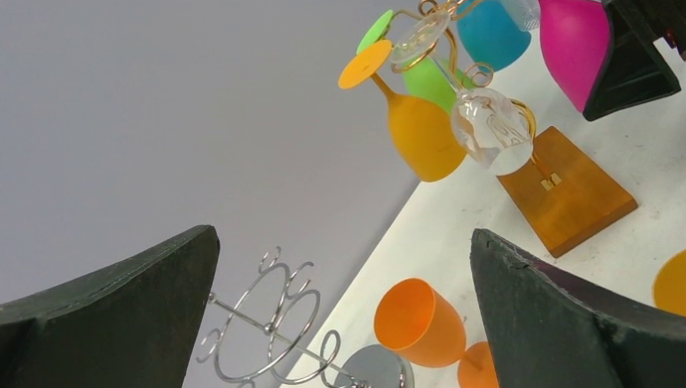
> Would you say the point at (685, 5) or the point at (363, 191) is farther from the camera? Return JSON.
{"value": "point at (363, 191)"}
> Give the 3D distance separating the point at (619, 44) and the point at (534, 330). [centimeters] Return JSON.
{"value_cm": 34.5}
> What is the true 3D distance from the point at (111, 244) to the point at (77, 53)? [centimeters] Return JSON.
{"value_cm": 27.1}
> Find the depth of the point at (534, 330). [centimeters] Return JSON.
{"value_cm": 9.3}
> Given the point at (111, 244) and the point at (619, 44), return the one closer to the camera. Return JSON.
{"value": "point at (619, 44)"}
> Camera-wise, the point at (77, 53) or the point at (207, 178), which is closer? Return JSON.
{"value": "point at (77, 53)"}
